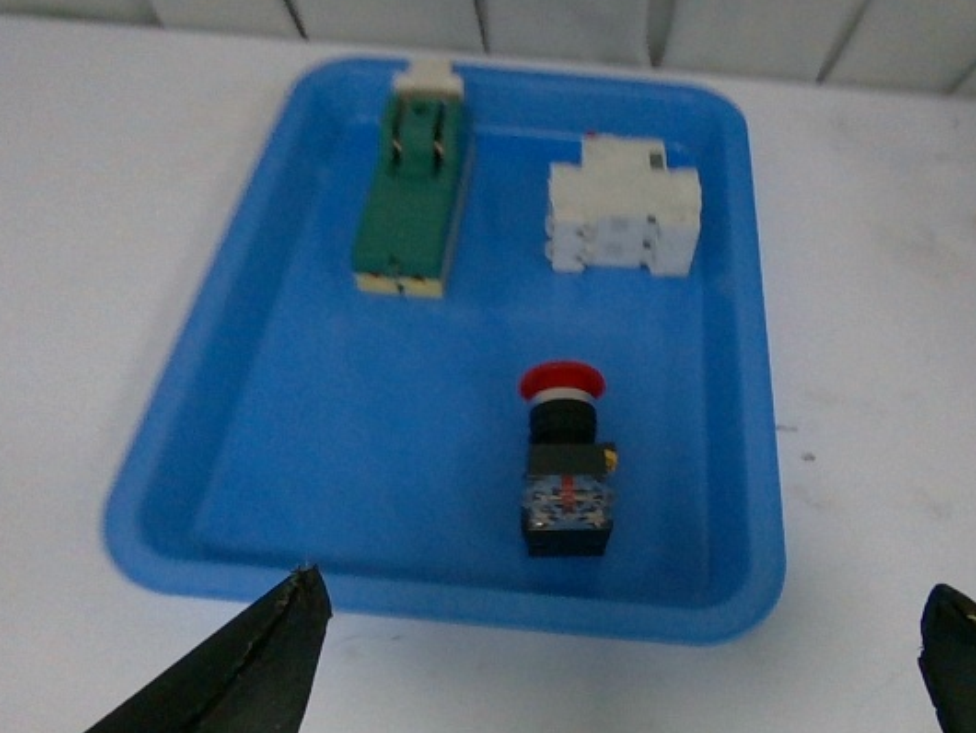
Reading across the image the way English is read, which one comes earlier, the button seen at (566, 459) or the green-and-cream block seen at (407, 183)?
the green-and-cream block
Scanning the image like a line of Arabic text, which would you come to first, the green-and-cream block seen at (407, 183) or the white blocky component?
the white blocky component
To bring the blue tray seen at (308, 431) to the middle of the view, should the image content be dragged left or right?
right
